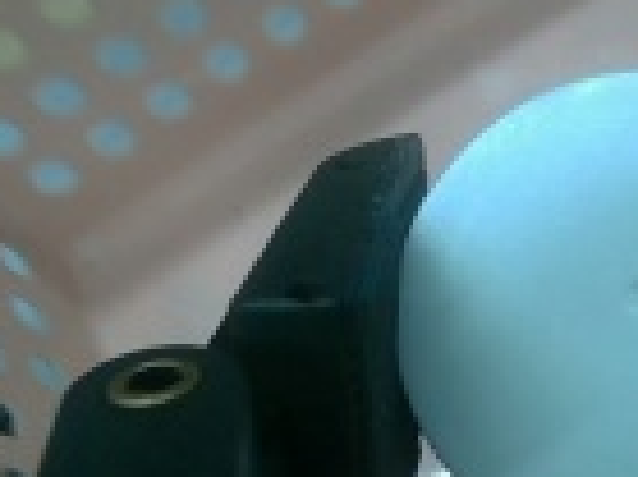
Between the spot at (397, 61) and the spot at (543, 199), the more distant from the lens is the spot at (397, 61).
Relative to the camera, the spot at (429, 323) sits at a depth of 0.091 metres.
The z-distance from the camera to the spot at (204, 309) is 0.254 metres.
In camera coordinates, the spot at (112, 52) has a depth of 0.241 metres.
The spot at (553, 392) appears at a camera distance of 0.085 metres.
